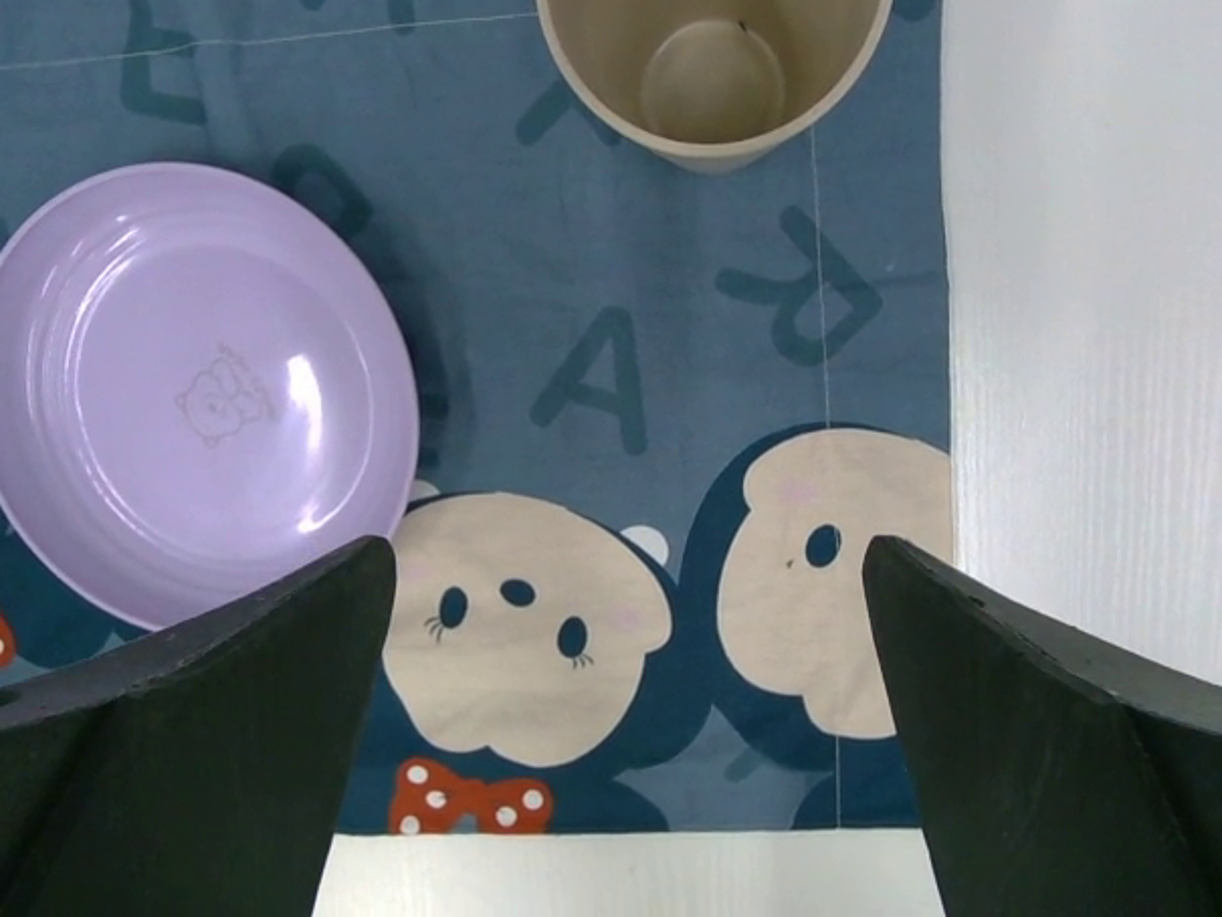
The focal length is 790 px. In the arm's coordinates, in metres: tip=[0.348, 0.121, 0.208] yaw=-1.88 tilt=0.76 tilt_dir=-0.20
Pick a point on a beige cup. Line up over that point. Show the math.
Beige cup: at (714, 49)
Spot straight below the gripper: (674, 433)
Gap right in the image ≈ 0.014 m
Gap up in the image ≈ 0.153 m
Image right, in the arm's axes = (cos(yaw), sin(yaw)) = (cos(-1.88), sin(-1.88)) = (-0.304, -0.953)
Image up, in the arm's axes = (-sin(yaw), cos(yaw)) = (0.953, -0.304)
Move = gap right · image right + gap up · image up = 0.014 · (-0.304, -0.953) + 0.153 · (0.953, -0.304) = (0.142, -0.060) m
Goal = tip + move = (0.348, 0.121) + (0.142, -0.060) = (0.490, 0.061) m
Distance to move = √(0.142² + (-0.060)²) = 0.154 m
Lined up to begin with (within 0.02 m)? 0.154 ≥ 0.02, so no
